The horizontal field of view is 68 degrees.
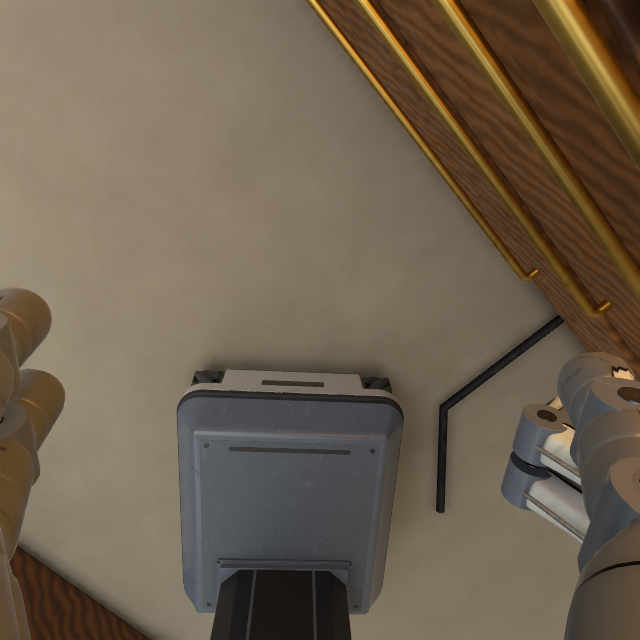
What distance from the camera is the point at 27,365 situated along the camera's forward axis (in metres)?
1.16

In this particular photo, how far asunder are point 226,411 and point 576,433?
2.999ft

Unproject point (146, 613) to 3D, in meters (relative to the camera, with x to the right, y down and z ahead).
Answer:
(-0.516, 0.873, 1.420)

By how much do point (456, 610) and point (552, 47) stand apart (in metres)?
1.56

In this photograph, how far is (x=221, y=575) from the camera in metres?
1.03

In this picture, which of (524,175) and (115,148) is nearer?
(524,175)

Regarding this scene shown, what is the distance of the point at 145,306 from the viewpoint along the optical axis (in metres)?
1.12

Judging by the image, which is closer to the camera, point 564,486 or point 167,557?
point 564,486

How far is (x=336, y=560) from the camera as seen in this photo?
3.451ft

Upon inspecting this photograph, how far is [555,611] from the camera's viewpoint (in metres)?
1.47

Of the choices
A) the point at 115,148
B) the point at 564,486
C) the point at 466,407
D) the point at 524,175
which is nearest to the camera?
the point at 564,486

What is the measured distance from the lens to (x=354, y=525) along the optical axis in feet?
3.36

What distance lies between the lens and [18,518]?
89 mm

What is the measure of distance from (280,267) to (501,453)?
77.5 cm

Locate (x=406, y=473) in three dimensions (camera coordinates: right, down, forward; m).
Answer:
(0.235, 0.417, 1.297)

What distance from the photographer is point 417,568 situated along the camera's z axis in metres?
1.40

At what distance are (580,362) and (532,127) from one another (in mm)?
365

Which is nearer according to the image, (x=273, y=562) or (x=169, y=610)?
(x=273, y=562)

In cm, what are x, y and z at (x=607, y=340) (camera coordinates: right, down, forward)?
(53.9, 3.8, 89.5)

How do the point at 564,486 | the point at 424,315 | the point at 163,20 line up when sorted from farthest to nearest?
the point at 424,315 → the point at 163,20 → the point at 564,486

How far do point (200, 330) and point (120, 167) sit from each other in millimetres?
399

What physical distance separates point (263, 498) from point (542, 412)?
0.90 meters

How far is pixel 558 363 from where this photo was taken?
1209mm
